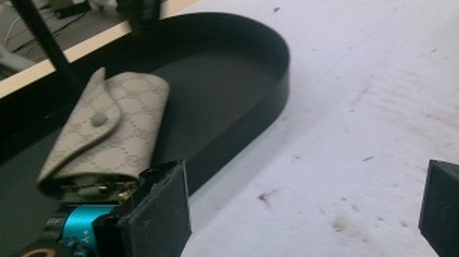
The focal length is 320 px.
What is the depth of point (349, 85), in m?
0.285
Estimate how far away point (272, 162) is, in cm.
22.7
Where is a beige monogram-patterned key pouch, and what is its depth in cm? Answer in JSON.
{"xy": [99, 157], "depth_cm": 19.7}
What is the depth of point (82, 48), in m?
0.364
